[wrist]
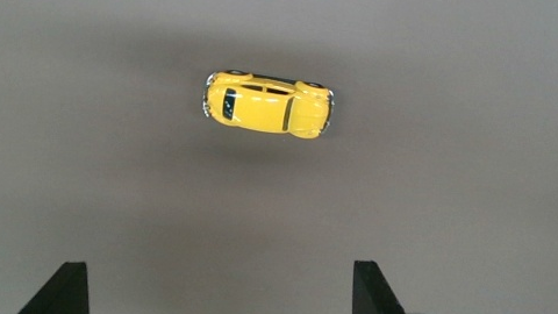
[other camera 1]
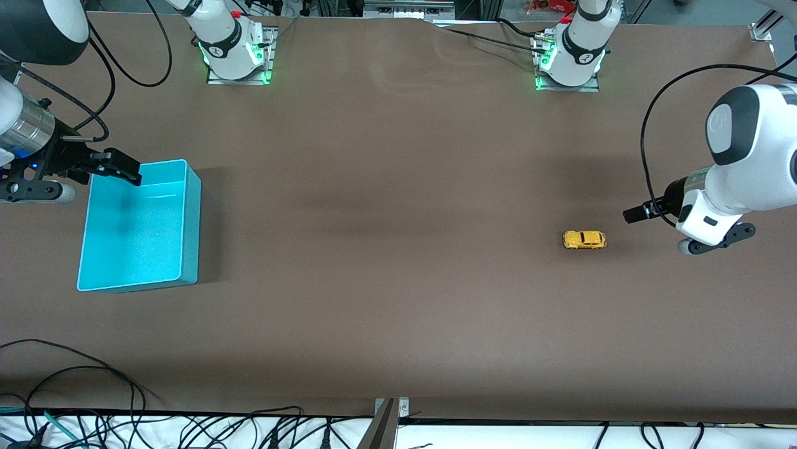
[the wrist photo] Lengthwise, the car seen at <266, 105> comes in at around 4.3 in.
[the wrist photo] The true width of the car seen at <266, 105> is 1.8 in.
